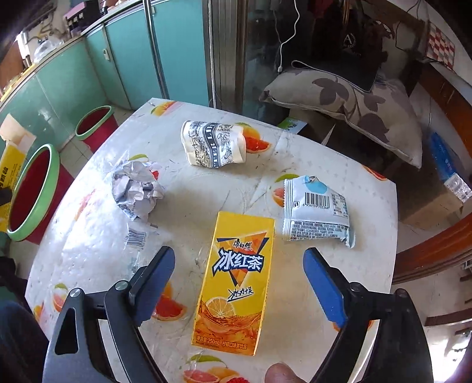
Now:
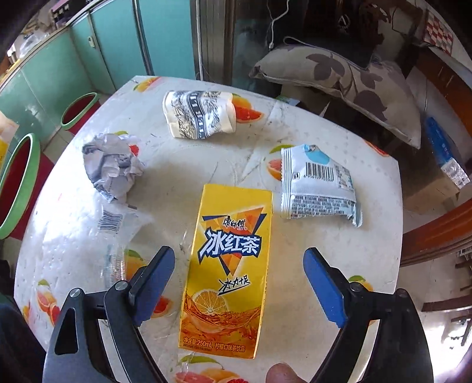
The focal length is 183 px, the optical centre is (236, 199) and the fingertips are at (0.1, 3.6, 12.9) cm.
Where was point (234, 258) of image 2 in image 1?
[241, 272]
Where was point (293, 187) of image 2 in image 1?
[293, 214]
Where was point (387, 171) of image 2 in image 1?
[384, 194]
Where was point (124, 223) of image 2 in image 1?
[148, 239]
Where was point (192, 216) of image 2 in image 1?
[207, 236]
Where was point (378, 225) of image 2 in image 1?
[372, 246]
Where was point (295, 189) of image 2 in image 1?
[295, 216]
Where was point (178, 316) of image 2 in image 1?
[192, 319]
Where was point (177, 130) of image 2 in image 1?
[193, 160]
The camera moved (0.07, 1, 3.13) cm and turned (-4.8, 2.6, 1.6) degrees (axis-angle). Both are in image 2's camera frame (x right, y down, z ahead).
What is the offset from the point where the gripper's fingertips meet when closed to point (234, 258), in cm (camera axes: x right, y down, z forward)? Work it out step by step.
Match in image 1: (241, 272)
Lens distortion: small
With the camera's turn undone = (241, 272) rotated by (4.8, -2.6, -1.6) degrees = (234, 255)
Shift in y = 255 - 258 = -3 px, too small to triangulate
Depth ≈ 12.1 cm
Right of the camera ≈ -0.2 cm
Down from the camera ≈ 4.1 cm
From the fingertips = (right, down, depth) - fingertips = (-0.2, 4.1, 12.1) - (0.1, 3.6, 12.9) = (-0.3, 0.5, -0.8) cm
Would closing now pinch that exact spot? yes
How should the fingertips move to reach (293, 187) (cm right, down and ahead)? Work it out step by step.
Match in image 1: (293, 214)
Lens distortion: too large to triangulate
Depth ≈ 16.7 cm
Right of the camera ≈ 5.4 cm
Down from the camera ≈ -1.1 cm
From the fingertips = (right, down, depth) - fingertips = (5.4, -1.1, 16.7) - (0.1, 3.6, 12.9) = (5.3, -4.7, 3.8) cm
Would closing now pinch that exact spot? no
